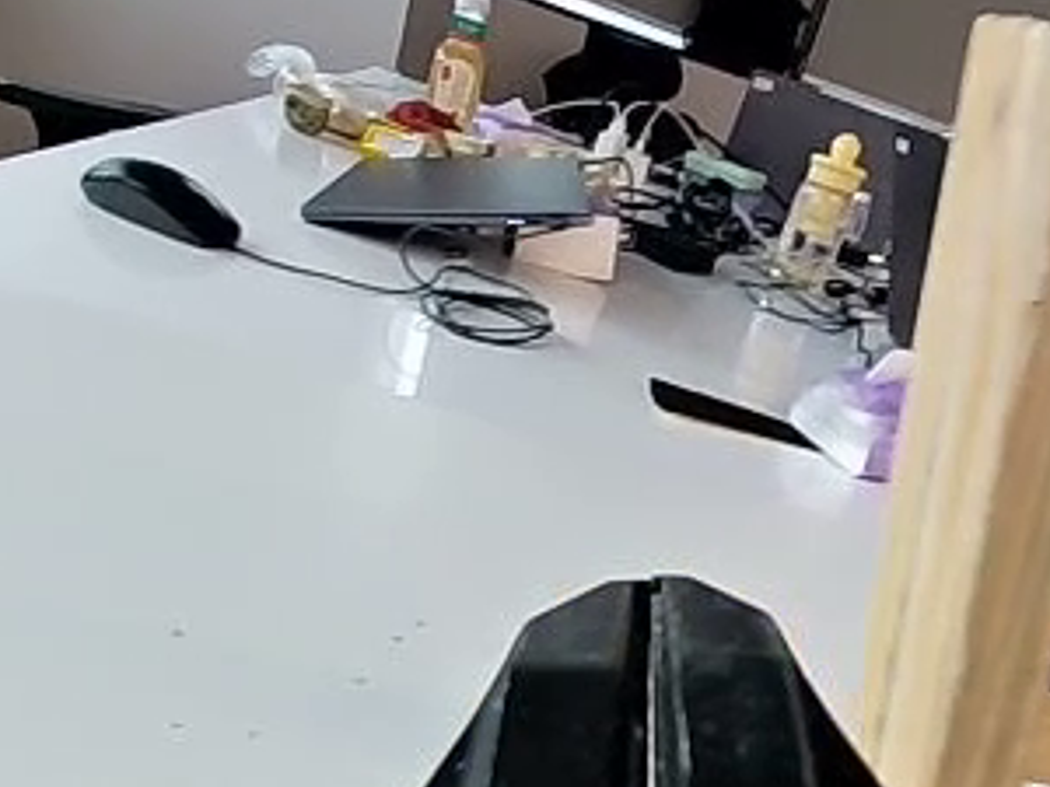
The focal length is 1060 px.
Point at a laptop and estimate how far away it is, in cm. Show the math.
Pixel: (386, 197)
Edges: (316, 198), (585, 190)
Size in the image = √((585 − 316)² + (198 − 190)²) = 269 px
Actual size ≈ 23.6 cm
Distance = focal length × actual size / size in the image = 1060 × 23.6 / 269 = 93.0 cm
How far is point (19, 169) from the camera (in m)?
0.730
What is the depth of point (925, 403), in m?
0.158
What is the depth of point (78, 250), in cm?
62.2
